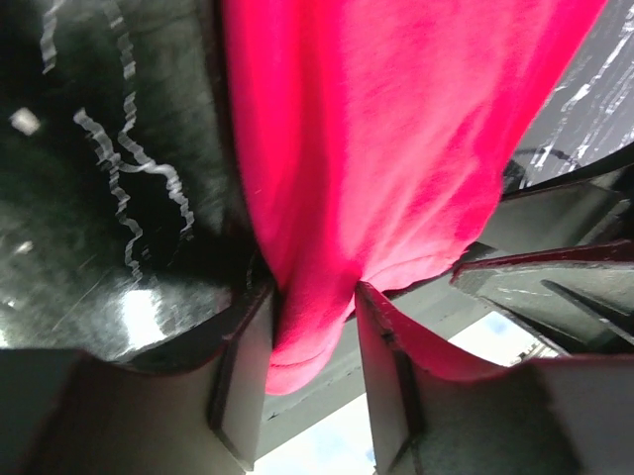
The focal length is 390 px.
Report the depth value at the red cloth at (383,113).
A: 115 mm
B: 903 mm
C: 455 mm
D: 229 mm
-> A: 115 mm
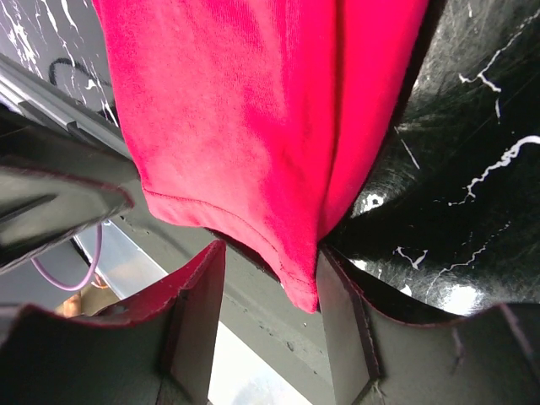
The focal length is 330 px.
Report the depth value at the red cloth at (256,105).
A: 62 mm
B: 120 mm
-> B: 120 mm
